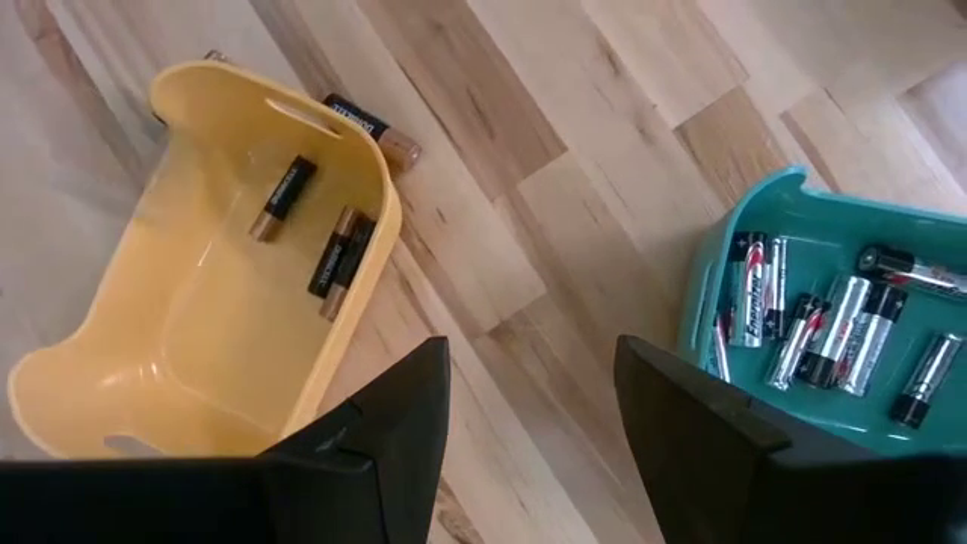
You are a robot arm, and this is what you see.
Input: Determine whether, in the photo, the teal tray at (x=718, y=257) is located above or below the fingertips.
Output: above
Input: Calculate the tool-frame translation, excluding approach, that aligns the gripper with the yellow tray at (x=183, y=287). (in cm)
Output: 15.9 to the left; 3.2 down
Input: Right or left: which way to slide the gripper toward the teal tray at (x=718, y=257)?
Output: right
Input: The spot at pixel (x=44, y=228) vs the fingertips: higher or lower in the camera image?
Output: higher
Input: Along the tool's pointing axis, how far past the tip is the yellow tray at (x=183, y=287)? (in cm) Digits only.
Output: 12.0
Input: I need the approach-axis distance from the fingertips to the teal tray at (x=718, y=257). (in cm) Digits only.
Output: 6.7
